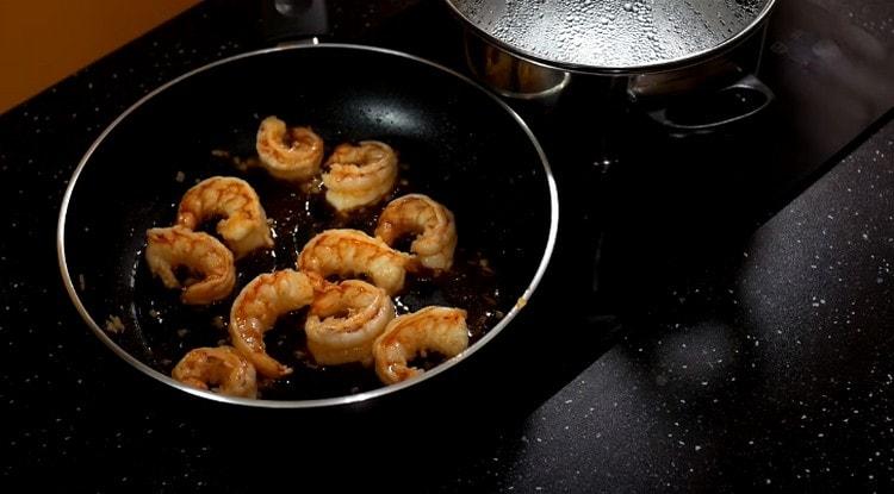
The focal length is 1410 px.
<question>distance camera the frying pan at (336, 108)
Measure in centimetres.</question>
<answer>roughly 87.4 cm</answer>
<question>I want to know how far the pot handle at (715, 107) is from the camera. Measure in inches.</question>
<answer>roughly 31.9 in</answer>
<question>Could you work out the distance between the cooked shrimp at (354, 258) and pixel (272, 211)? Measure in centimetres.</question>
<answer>roughly 7.4 cm</answer>
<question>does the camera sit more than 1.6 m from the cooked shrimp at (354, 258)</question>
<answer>no</answer>
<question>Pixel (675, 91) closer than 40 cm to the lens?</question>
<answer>no</answer>
